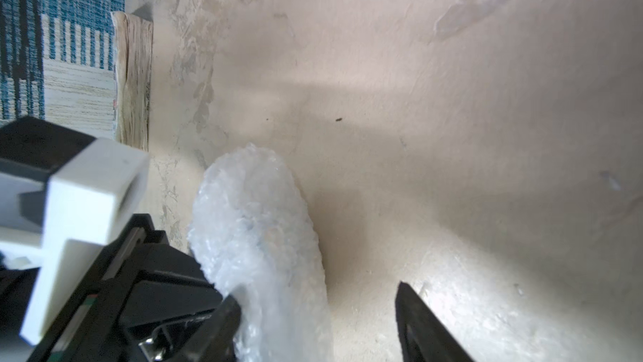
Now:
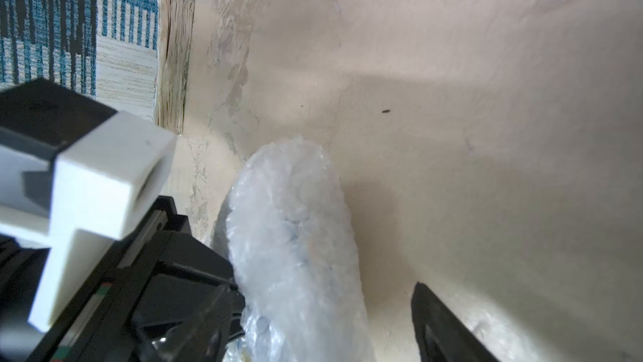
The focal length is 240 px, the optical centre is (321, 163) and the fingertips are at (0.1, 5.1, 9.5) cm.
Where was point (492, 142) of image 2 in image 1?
[419, 139]
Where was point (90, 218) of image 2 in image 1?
[78, 228]
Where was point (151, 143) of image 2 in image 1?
[127, 161]
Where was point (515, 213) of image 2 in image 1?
[439, 193]
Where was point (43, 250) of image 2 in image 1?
[30, 270]
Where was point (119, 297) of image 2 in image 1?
[105, 305]
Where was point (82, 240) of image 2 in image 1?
[71, 250]
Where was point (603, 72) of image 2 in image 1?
[483, 83]
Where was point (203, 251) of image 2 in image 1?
[182, 258]
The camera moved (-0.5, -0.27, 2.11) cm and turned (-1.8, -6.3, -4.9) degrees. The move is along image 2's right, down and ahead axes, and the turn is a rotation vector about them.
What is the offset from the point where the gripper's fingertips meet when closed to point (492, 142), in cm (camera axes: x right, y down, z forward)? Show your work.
In image 1: (419, 139)
Lens distortion: small
With the camera's turn undone = (419, 139) rotated by (1.8, 6.3, 4.9) degrees = (454, 140)
Shift in x = 454 - 492 = -38 px
Pixels from centre = 454 - 321 = 133 px
Depth = (focal length * move right - pixels from centre * move ahead) / shift = (240 * (-0.5) - 133 * 2.11) / (-38) = (-120 - 280.63) / (-38) = -400.63 / (-38) = 10.5 cm
Right of the camera = (x - centre x) * depth / focal length = (492 - 321) * 10.5 / 240 = 7.5 cm
Down from the camera = (y - centre y) * depth / focal length = (142 - 163) * 10.5 / 240 = -0.9 cm
Offset = (right, down, depth) - fingertips = (7.5, -0.9, 10.5) - (0.1, 5.1, 9.5) = (7.4, -6.0, 1.0) cm
Between the fingers? no
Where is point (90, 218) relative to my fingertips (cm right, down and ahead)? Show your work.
In image 1: (78, 228)
Lens distortion: small
With the camera's turn undone = (78, 228) rotated by (1.8, 6.3, 4.9) degrees = (124, 196)
Shift in x = 124 - 90 = 34 px
Pixels from centre = 124 - 321 = -197 px
Depth = (focal length * move right - pixels from centre * move ahead) / shift = (240 * (-0.5) - (-197) * 2.11) / 34 = (-120 - (-415.67)) / 34 = 295.67 / 34 = 8.7 cm
Right of the camera = (x - centre x) * depth / focal length = (90 - 321) * 8.7 / 240 = -8.4 cm
Down from the camera = (y - centre y) * depth / focal length = (218 - 163) * 8.7 / 240 = 2.0 cm
Offset = (right, down, depth) - fingertips = (-8.4, 2.0, 8.7) - (0.1, 5.1, 9.5) = (-8.5, -3.1, -0.8) cm
Between the fingers? no
